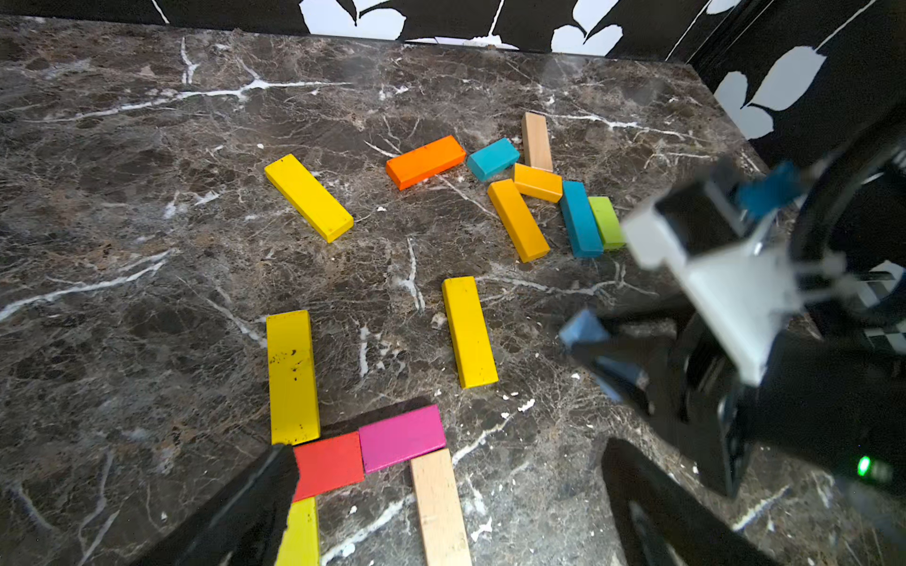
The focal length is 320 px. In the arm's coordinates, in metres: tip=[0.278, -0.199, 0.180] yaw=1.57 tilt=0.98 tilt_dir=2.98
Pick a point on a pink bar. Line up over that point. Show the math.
Pink bar: at (401, 436)
Spot straight below the gripper: (395, 455)
Offset right in the image ≈ 0.004 m
Offset up in the image ≈ 0.011 m
Image right, in the arm's axes = (cos(yaw), sin(yaw)) = (cos(1.57), sin(1.57)) = (0.001, 1.000)
Image up, in the arm's axes = (-sin(yaw), cos(yaw)) = (-1.000, 0.001)
Move = offset right * image right + offset up * image up = 0.004 * (0.001, 1.000) + 0.011 * (-1.000, 0.001) = (-0.011, 0.004) m
New position = tip + move = (0.278, -0.199) + (-0.011, 0.004) = (0.267, -0.195) m
Length of the move = sqrt((-0.011)^2 + 0.004^2) = 0.012 m
Lined up already (within 0.02 m)? 0.012 < 0.02, so yes
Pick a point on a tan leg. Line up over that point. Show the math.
Tan leg: at (439, 505)
Spot straight below the gripper: (395, 455)
Offset right in the image ≈ 0.032 m
Offset up in the image ≈ -0.029 m
Image right, in the arm's axes = (cos(yaw), sin(yaw)) = (cos(1.57), sin(1.57)) = (0.001, 1.000)
Image up, in the arm's axes = (-sin(yaw), cos(yaw)) = (-1.000, 0.001)
Move = offset right * image right + offset up * image up = 0.032 * (0.001, 1.000) + (-0.029) * (-1.000, 0.001) = (0.029, 0.032) m
New position = tip + move = (0.278, -0.199) + (0.029, 0.032) = (0.307, -0.167) m
Length of the move = sqrt(0.029^2 + 0.032^2) = 0.043 m
Lined up already (within 0.02 m)? 0.043 >= 0.02, so no
